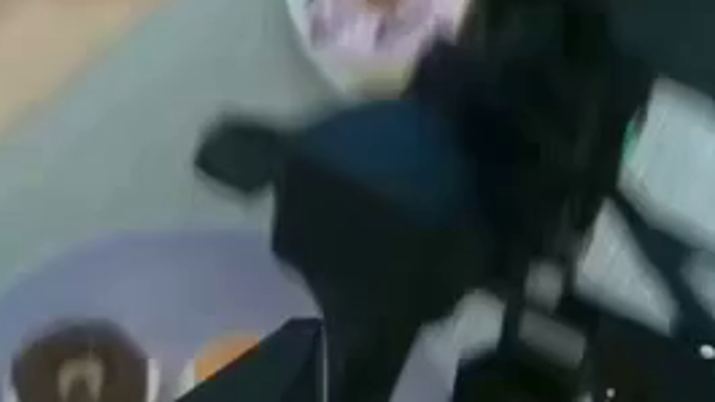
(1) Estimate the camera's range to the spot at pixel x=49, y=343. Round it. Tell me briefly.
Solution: It's roughly 0.30 m from the lens.
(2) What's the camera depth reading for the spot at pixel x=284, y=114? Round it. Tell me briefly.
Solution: That's 0.41 m.
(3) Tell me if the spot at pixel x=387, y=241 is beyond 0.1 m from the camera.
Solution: Yes.
